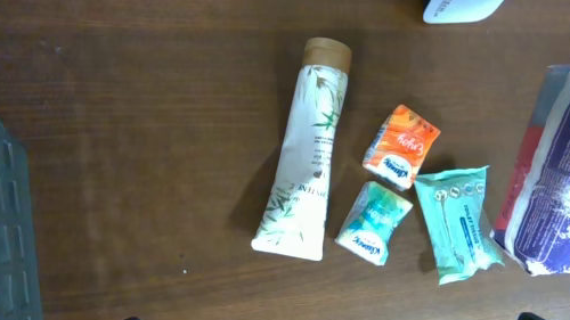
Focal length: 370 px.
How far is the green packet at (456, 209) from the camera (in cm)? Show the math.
Real size ≈ 11.6 cm
Edges: (450, 170), (468, 278)
Apparent size = √((468 - 450)² + (278 - 170)²) = 109 px
Distance = focal length × real size / apparent size = 370 × 11.6 / 109 = 39.4 cm
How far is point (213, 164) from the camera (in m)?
0.369
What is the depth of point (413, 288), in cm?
40.7
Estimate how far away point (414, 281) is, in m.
0.408
